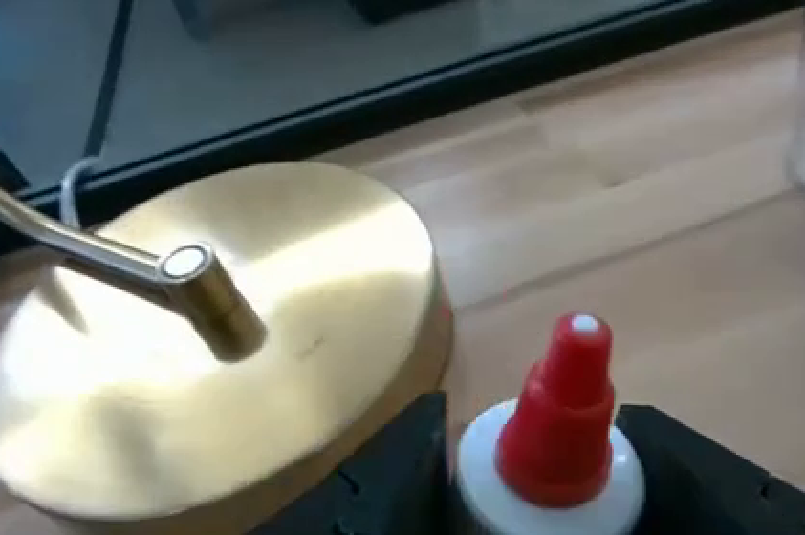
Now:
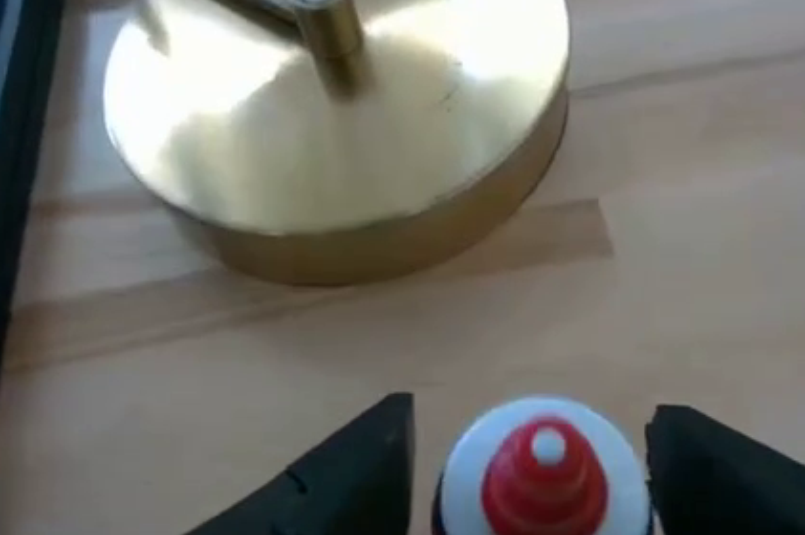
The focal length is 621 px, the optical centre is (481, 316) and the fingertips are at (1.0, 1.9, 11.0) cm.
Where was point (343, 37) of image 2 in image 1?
[218, 300]
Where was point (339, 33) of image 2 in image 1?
[213, 298]
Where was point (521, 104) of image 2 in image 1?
[397, 325]
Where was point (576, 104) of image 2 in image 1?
[462, 319]
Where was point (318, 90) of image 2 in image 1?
[204, 353]
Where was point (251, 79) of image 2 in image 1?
[142, 352]
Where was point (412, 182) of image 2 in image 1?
[310, 419]
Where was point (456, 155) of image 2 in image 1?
[347, 385]
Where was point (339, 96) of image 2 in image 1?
[225, 354]
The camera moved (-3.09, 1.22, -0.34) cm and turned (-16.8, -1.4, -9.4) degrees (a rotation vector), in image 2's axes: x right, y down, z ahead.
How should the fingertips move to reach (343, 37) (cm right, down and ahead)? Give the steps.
In image 1: (218, 300)
Lens distortion: small
With the camera's turn undone = (218, 300) rotated by (16.8, 1.4, 9.4) degrees = (242, 68)
Disparity in x = 242 - 343 = -101 px
Pixels from centre = 242 - 481 = -239 px
Depth = (focal length × move right - pixels from centre × move ahead) / disparity = (621 × (-3.09) - (-239) × (-0.34)) / (-101) = (-1918.89 - 81.26) / (-101) = -2000.15 / (-101) = 19.8 cm
Right of the camera = (x - centre x) × depth / focal length = (343 - 481) × 19.8 / 621 = -4.4 cm
Down from the camera = (y - centre y) × depth / focal length = (37 - 316) × 19.8 / 621 = -8.9 cm
From the fingertips = (right, down, depth) - fingertips = (-4.4, -8.9, 19.8) - (1.0, 1.9, 11.0) = (-5.4, -10.8, 8.8) cm
Would the fingertips close on that exact spot? no
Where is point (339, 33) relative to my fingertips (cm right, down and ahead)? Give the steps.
In image 1: (213, 298)
Lens distortion: small
With the camera's turn undone = (213, 298) rotated by (16.8, 1.4, 9.4) degrees = (237, 65)
Disparity in x = 237 - 339 = -102 px
Pixels from centre = 237 - 481 = -244 px
Depth = (focal length × move right - pixels from centre × move ahead) / disparity = (621 × (-3.09) - (-244) × (-0.34)) / (-102) = (-1918.89 - 82.96) / (-102) = -2001.85 / (-102) = 19.6 cm
Right of the camera = (x - centre x) × depth / focal length = (339 - 481) × 19.6 / 621 = -4.5 cm
Down from the camera = (y - centre y) × depth / focal length = (33 - 316) × 19.6 / 621 = -8.9 cm
From the fingertips = (right, down, depth) - fingertips = (-4.5, -8.9, 19.6) - (1.0, 1.9, 11.0) = (-5.5, -10.8, 8.6) cm
Would the fingertips close on that exact spot? no
